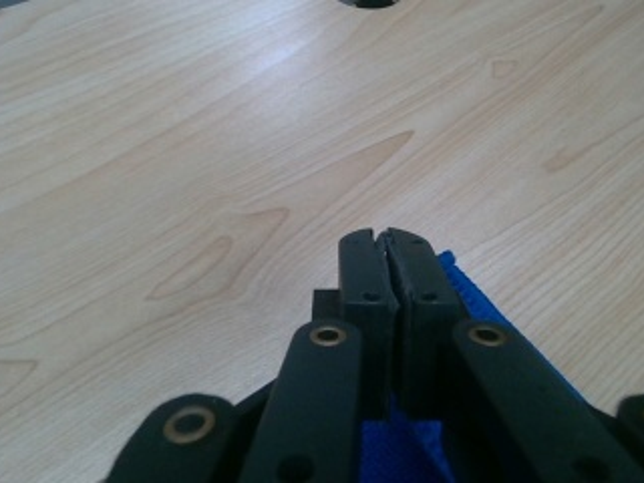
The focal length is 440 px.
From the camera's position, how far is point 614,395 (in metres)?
0.14

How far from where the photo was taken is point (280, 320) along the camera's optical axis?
0.15m

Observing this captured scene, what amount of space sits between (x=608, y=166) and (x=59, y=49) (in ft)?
0.88

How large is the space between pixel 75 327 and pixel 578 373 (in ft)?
0.57

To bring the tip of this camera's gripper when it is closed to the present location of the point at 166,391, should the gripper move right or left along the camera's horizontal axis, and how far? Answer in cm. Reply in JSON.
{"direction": "left", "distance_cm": 6.2}

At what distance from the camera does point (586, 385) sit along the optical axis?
147 millimetres

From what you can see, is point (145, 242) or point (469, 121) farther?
point (469, 121)

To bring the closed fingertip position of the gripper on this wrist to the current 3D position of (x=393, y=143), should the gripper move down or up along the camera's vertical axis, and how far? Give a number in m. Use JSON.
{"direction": "up", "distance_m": 0.052}

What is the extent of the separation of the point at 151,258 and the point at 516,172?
0.16 meters

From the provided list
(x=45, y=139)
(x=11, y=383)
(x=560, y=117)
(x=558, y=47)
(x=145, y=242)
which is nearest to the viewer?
(x=11, y=383)

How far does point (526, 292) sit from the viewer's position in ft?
0.54

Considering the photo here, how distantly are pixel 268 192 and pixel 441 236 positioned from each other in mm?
72

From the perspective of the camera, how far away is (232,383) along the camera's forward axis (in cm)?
14.2

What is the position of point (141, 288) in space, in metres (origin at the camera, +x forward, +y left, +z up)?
(0.156, 0.064, -0.017)

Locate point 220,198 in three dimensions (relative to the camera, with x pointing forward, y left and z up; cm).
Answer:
(17.7, 4.1, 1.7)

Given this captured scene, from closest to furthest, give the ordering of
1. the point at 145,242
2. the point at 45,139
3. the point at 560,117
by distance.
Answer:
the point at 145,242 < the point at 45,139 < the point at 560,117

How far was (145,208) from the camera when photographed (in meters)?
0.17

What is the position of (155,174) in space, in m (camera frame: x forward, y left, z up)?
(0.182, 0.068, 0.028)

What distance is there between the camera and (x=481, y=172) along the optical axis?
192 millimetres

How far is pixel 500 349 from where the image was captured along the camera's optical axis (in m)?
0.07

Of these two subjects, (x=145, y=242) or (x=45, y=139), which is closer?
(x=145, y=242)

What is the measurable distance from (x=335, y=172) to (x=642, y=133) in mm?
157

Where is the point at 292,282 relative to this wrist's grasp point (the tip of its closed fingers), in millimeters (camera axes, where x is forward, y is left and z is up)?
(47, 24, -8)

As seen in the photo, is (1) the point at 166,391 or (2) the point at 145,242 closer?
(1) the point at 166,391

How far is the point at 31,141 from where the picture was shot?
0.611ft

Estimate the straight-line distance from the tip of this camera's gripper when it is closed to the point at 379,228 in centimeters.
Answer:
6.3

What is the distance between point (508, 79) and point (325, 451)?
0.744 ft
